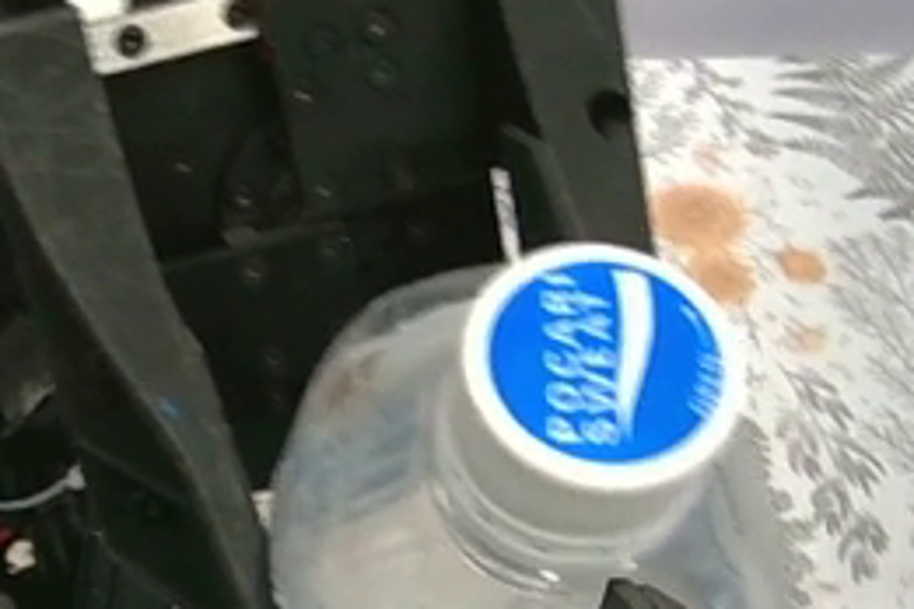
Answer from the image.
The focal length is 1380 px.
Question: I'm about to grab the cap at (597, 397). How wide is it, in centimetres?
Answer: 2.7

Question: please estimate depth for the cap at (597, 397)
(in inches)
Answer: 5.4

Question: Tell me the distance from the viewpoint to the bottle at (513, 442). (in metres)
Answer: 0.137

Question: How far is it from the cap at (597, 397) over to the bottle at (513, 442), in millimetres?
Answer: 10

